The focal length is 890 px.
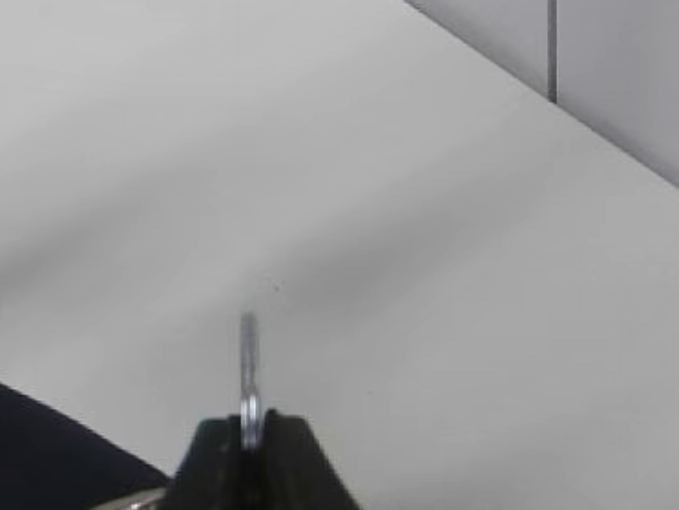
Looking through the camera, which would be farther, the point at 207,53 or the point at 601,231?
the point at 207,53

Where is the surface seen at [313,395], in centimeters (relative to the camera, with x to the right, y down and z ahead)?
(-1.2, 6.2, 39.3)

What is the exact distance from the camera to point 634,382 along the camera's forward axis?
369 mm

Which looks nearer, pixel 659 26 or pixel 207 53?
pixel 659 26

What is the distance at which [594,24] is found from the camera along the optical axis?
17.05 inches

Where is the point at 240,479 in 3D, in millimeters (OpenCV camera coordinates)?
(-11, 25, 98)

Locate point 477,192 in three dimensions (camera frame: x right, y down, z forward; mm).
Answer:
(67, -30, 452)

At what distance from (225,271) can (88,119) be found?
173 mm

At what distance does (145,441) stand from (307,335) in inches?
3.47

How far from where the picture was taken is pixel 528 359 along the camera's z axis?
1.265ft

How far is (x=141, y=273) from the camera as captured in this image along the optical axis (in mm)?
459

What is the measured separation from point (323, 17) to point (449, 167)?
163mm

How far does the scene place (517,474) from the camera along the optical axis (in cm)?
35.2

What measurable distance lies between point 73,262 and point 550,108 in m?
0.26

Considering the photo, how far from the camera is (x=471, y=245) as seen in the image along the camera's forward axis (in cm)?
43.1

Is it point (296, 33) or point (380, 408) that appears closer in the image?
point (380, 408)

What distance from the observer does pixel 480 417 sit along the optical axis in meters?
0.37

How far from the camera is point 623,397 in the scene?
36.6cm

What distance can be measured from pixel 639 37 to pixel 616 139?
0.203ft

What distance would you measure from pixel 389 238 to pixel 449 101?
0.10m

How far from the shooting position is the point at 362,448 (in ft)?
1.22
